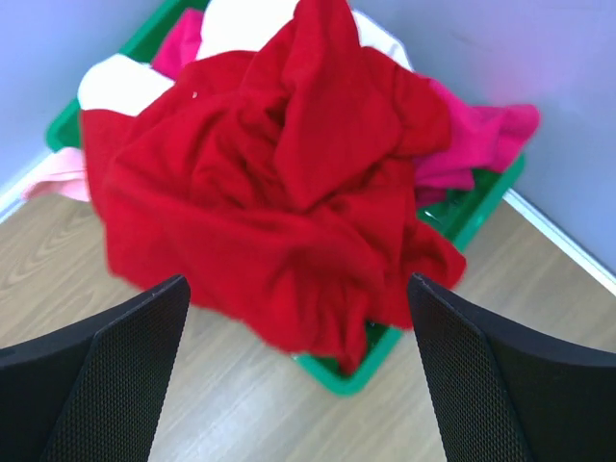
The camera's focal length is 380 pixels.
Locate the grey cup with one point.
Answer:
grey cup not found
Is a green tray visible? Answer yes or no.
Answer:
yes
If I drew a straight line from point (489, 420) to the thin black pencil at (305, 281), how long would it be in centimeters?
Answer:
thin black pencil not found
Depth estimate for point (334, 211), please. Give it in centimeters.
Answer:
24.3
